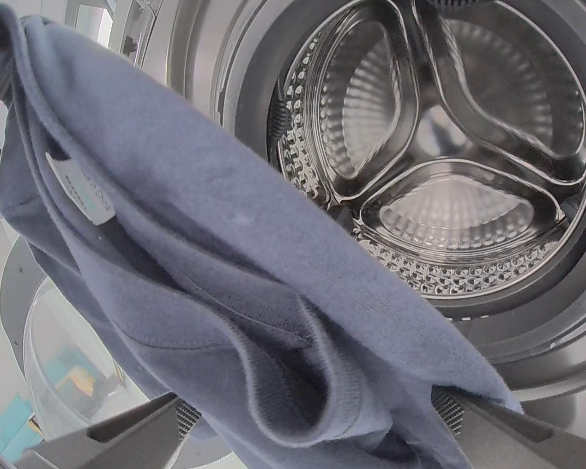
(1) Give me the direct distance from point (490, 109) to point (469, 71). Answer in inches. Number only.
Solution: 2.5
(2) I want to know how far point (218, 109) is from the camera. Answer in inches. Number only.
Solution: 7.4
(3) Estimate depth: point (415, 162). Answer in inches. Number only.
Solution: 14.8
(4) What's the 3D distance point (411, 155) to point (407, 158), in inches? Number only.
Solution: 0.4
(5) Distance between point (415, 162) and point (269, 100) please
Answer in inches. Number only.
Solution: 11.2
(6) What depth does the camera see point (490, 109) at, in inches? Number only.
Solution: 10.3
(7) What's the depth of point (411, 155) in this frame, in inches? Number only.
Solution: 14.6
